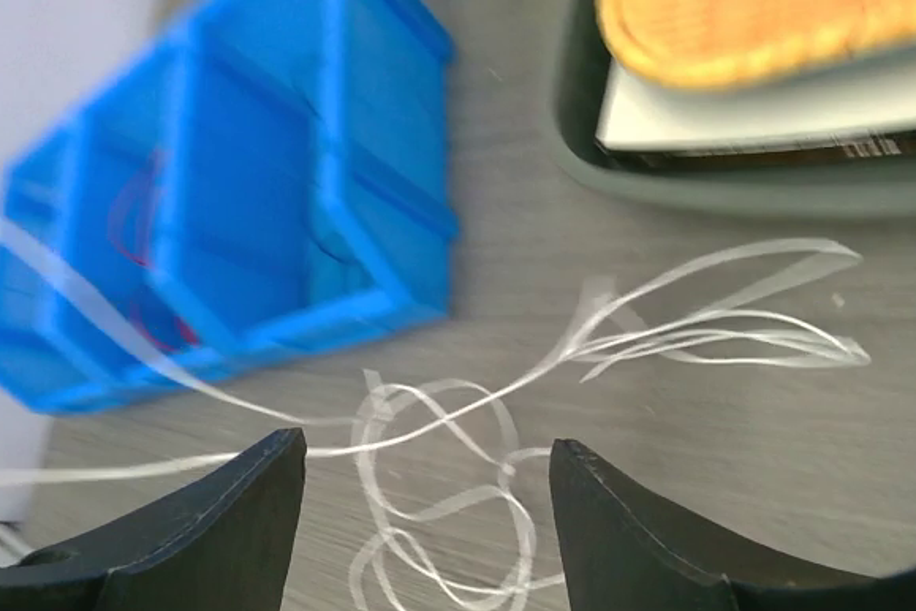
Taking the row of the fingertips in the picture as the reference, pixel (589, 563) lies below it.
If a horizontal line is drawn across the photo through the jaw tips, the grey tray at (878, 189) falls above it.
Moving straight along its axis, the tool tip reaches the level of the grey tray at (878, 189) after 99 millimetres.
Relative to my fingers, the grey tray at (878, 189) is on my right.
